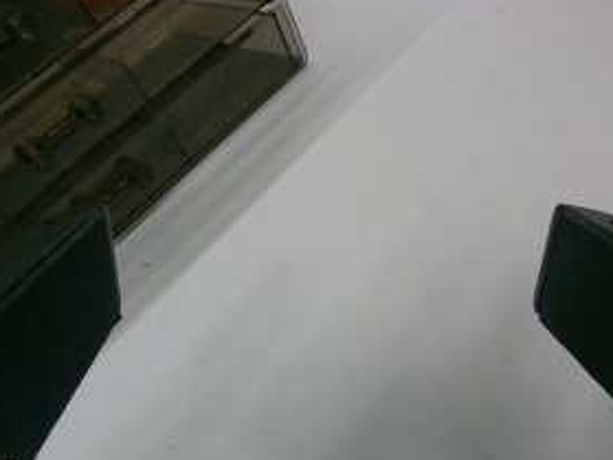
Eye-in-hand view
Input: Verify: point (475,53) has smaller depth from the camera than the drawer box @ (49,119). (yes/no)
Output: No.
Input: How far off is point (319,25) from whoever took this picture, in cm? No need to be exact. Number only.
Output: 27
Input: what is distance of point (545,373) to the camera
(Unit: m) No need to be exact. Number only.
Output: 0.12
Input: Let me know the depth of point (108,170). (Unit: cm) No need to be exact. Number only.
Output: 19
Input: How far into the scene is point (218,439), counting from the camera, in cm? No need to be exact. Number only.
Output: 13
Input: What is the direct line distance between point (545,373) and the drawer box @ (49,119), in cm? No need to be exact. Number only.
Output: 18
